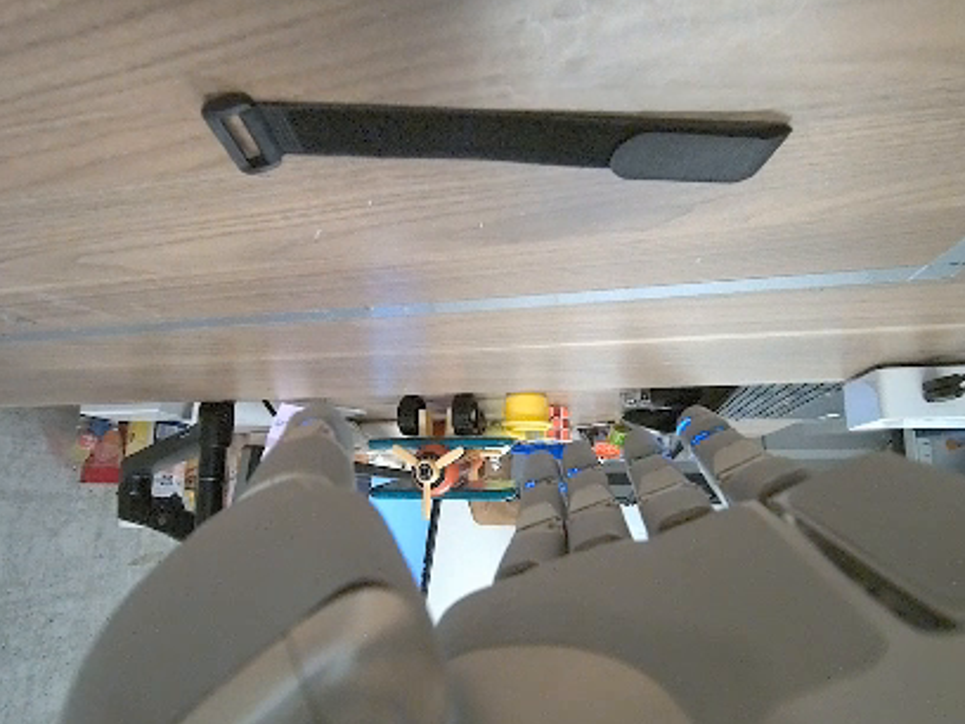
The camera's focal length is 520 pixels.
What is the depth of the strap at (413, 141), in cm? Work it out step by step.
True size ≈ 19.9 cm
Edges: (215, 131), (767, 160)
Apparent size = sqrt((767 - 215)^2 + (160 - 131)^2) = 553 px
Depth = focal length * true size / apparent size = 520 * 19.9 / 553 = 18.7 cm
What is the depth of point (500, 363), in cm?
48.5
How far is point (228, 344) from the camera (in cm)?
44.7
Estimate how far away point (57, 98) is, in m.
0.18
